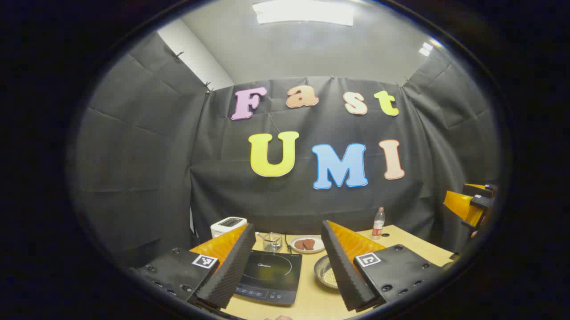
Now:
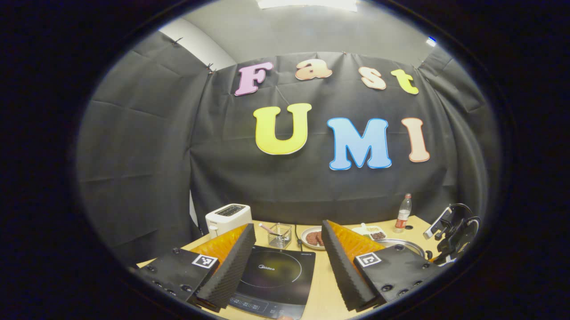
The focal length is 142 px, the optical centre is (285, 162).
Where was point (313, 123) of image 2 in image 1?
[300, 149]
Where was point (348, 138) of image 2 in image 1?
[329, 162]
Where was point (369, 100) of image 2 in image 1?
[350, 126]
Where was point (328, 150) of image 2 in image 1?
[312, 173]
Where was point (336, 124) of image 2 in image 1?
[319, 150]
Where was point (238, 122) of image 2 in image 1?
[234, 145]
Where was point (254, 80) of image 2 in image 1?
[249, 105]
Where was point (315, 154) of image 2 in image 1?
[302, 175]
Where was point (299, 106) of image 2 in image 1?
[288, 134]
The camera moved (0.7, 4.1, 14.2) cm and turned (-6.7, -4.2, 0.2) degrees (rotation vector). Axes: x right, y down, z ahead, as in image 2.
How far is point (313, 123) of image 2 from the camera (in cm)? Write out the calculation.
Same point in image 1: (300, 149)
Lens distortion: too large to triangulate
Depth by eye ≈ 74.4 cm
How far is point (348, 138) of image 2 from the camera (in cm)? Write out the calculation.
Same point in image 1: (329, 162)
Lens distortion: small
Corrected for the turn = (329, 162) rotated by (6.7, 4.2, -0.2) degrees = (341, 145)
Parallax in x = 341 - 348 = -7 px, too small to triangulate
Depth by eye ≈ 69.4 cm
